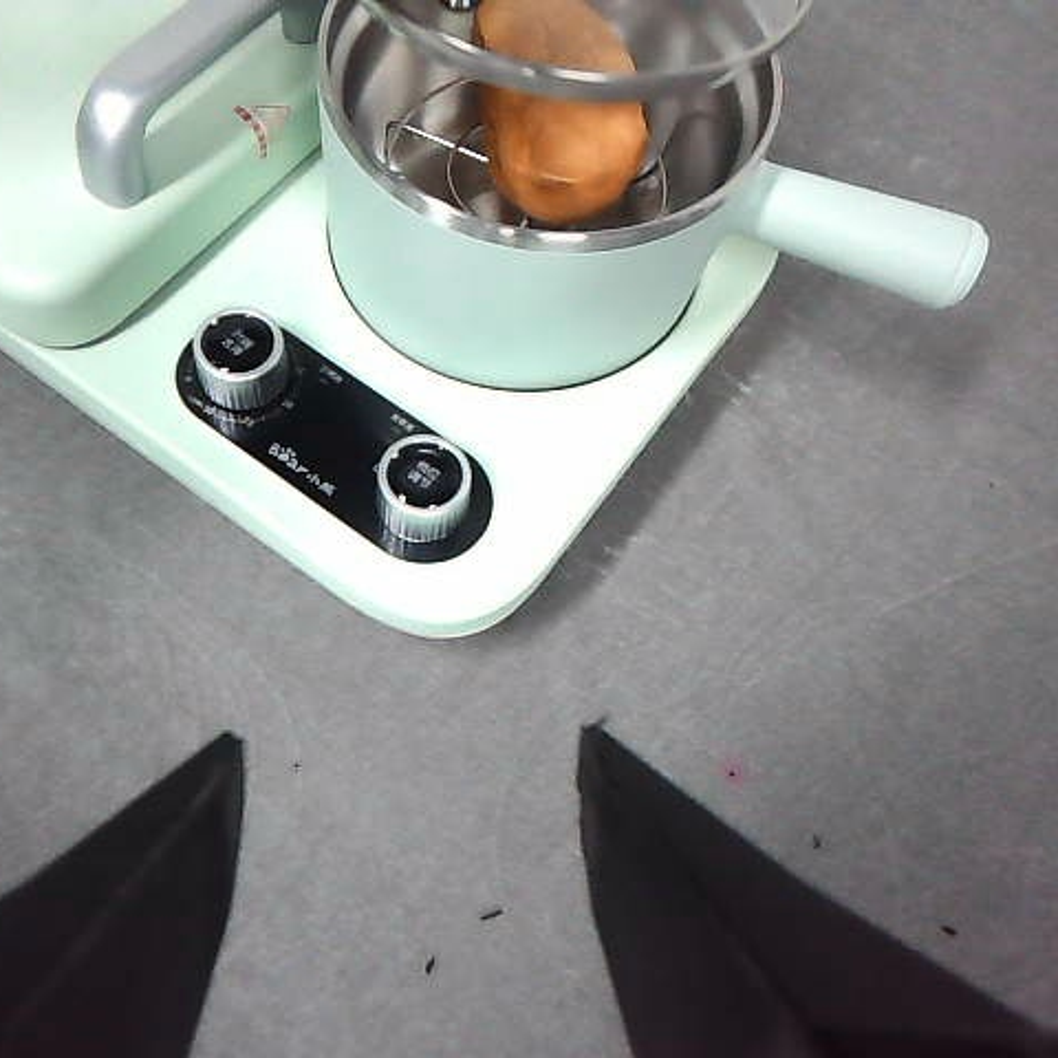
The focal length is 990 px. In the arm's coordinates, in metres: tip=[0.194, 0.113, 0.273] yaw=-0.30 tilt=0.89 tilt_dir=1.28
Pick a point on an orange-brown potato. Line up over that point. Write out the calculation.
Orange-brown potato: at (563, 120)
Spot straight below the gripper: (404, 977)
Gap right in the picture ≈ 0.049 m
Gap up in the picture ≈ 0.251 m
Picture right, in the arm's axes = (cos(yaw), sin(yaw)) = (cos(-0.30), sin(-0.30)) = (0.955, -0.296)
Picture up, in the arm's axes = (-sin(yaw), cos(yaw)) = (0.296, 0.955)
Move = gap right × picture right + gap up × picture up = 0.049 × (0.955, -0.296) + 0.251 × (0.296, 0.955) = (0.121, 0.225) m
Target = tip + move = (0.194, 0.113) + (0.121, 0.225) = (0.315, 0.338) m
Distance to move = √(0.121² + 0.225²) = 0.255 m
Lined up already (within 0.02 m)? 0.255 ≥ 0.02, so no
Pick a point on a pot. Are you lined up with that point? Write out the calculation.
Pot: at (536, 287)
Spot straight below the gripper: (404, 977)
Gap right in the picture ≈ 0.039 m
Gap up in the picture ≈ 0.191 m
Picture right, in the arm's axes = (cos(yaw), sin(yaw)) = (cos(-0.30), sin(-0.30)) = (0.955, -0.296)
Picture up, in the arm's axes = (-sin(yaw), cos(yaw)) = (0.296, 0.955)
Move = gap right × picture right + gap up × picture up = 0.039 × (0.955, -0.296) + 0.191 × (0.296, 0.955) = (0.094, 0.171) m
Target = tip + move = (0.194, 0.113) + (0.094, 0.171) = (0.288, 0.284) m
Distance to move = √(0.094² + 0.171²) = 0.195 m
Lined up (within 0.02 m)? 0.195 ≥ 0.02, so no
